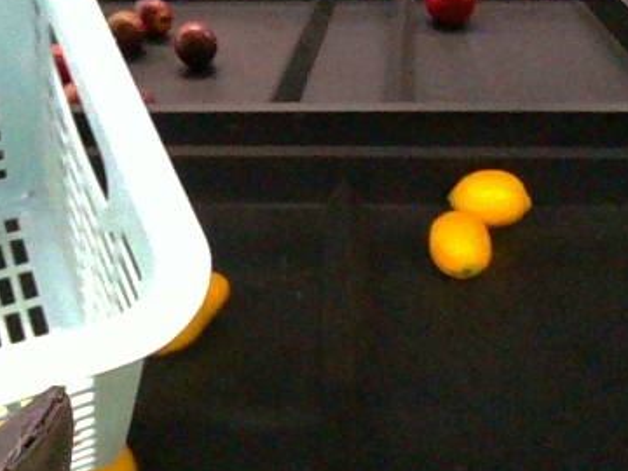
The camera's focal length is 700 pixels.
Q1. How far into the scene is the point at (58,419), counting from the camera?
[A] 184 millimeters
[B] 92 millimeters
A1. B

Q2. How far into the scene is the point at (44,177), counting from the camera?
[A] 448 millimeters
[B] 1220 millimeters
[C] 739 millimeters
A2. A

Q3. How far into the scene is the point at (135,124), counting from the camera?
[A] 259 millimeters
[B] 121 millimeters
A3. A

Q4. How far into the scene is the point at (103,128), counting from the camera?
[A] 155 millimeters
[B] 94 millimeters
[C] 257 millimeters
[D] 426 millimeters
A4. C

